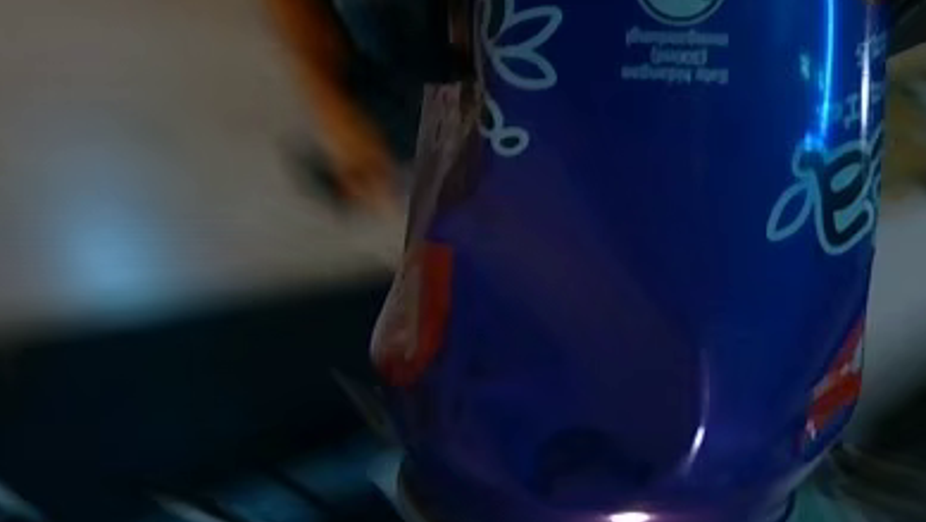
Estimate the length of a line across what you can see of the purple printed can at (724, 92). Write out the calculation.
Actual size ≈ 3.7 cm
Edges: (477, 80), (882, 100)
Size in the image = √((882 - 477)² + (100 - 80)²) = 405 px
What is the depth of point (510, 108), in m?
0.078
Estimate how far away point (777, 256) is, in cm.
8.0
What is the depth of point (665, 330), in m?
0.078
